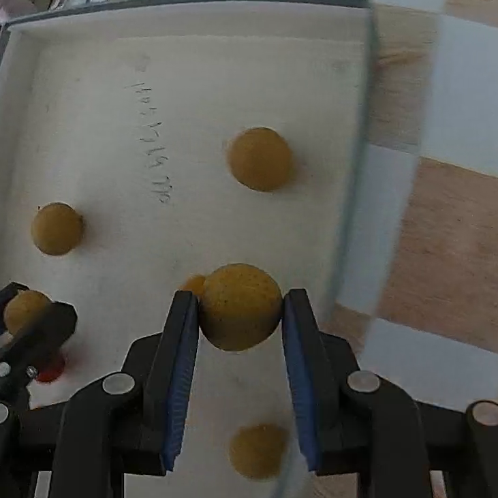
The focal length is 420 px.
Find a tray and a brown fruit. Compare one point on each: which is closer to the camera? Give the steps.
Tray: at (113, 107), depth ≈ 20.9 cm
Brown fruit: at (261, 159), depth ≈ 15.7 cm
Compare the depths: 15.7 < 20.9
Answer: brown fruit
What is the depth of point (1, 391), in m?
0.123
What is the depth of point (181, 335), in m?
0.094
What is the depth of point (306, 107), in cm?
17.2
